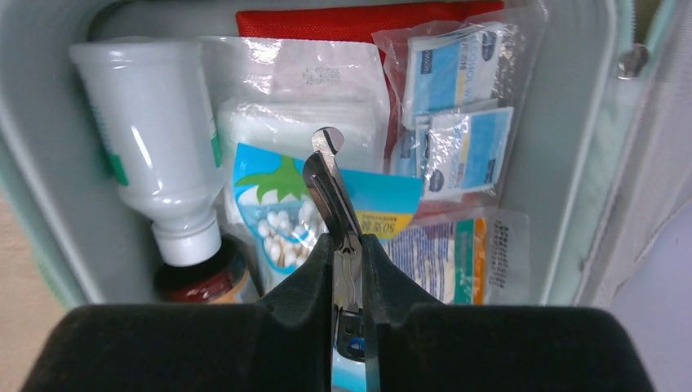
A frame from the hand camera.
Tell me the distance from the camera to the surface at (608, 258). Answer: 0.187 m
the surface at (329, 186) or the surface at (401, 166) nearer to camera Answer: the surface at (329, 186)
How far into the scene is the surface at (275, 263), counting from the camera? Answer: 0.177 m
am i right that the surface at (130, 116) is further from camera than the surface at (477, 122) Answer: no
